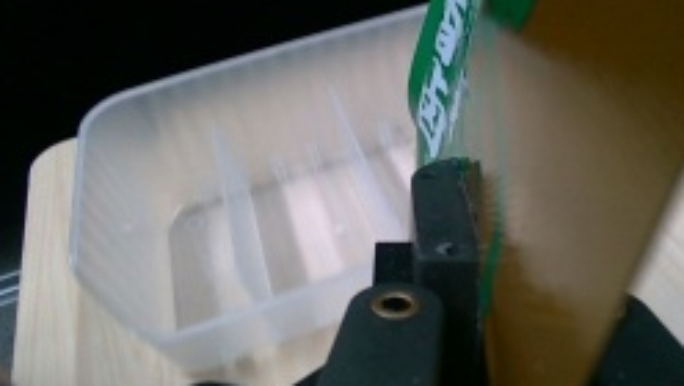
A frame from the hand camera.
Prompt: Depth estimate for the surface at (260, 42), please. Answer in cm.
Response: It's 101 cm away.

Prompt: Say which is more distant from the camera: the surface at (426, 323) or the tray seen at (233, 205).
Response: The tray seen at (233, 205), I'd say.

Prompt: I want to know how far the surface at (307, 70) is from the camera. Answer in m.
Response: Around 0.37 m.

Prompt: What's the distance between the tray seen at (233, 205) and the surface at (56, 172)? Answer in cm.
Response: Best guess: 16 cm.

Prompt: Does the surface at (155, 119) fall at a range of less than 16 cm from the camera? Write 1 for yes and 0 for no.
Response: 0

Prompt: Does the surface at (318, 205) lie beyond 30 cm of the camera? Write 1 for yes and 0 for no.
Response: 1

